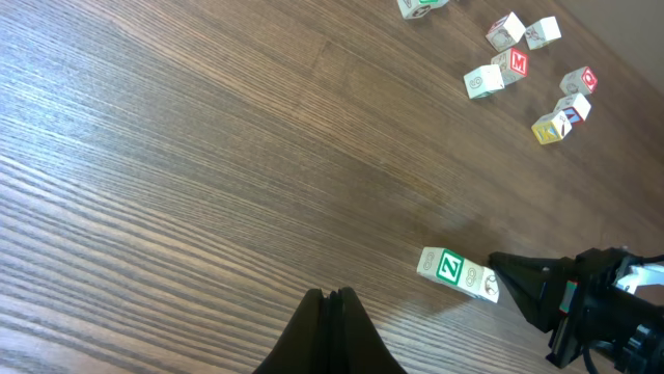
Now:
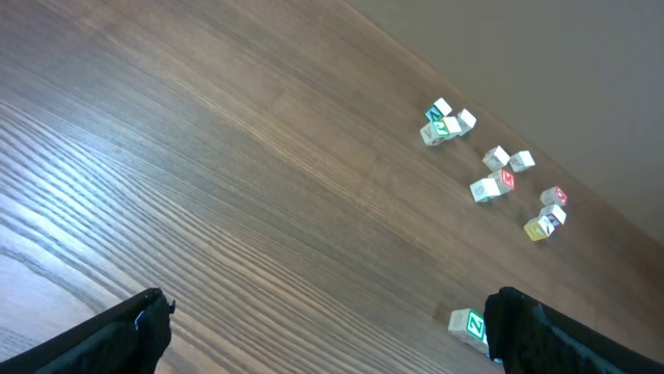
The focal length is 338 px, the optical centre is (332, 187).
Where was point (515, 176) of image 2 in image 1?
[529, 56]
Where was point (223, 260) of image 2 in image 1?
[89, 226]
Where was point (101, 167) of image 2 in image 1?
out of view
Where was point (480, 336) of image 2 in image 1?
[455, 279]
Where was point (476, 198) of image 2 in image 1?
[471, 94]
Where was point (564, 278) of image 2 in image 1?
[574, 187]
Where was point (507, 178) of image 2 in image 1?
[518, 61]
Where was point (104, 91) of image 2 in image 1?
out of view
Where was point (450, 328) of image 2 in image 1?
[419, 270]
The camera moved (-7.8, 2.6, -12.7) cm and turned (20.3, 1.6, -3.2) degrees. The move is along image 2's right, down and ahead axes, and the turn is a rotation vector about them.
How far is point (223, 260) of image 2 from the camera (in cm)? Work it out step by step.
Same point in image 1: (89, 226)
Lens distortion: small
With the camera's turn undone = (89, 226) rotated by (-20.3, -1.6, 3.2) degrees = (42, 344)
Disparity in x = 42 - 223 = -181 px
Pixels from centre = 42 - 332 = -290 px
Depth = (focal length × move right - pixels from centre × move ahead) / disparity = (338 × (-7.8) - (-290) × (-12.7)) / (-181) = (-2636.4 - 3683) / (-181) = -6319.4 / (-181) = 34.9 cm
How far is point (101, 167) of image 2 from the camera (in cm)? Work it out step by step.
Same point in image 1: out of view, so can't triangulate
Depth ≈ 32.8 cm
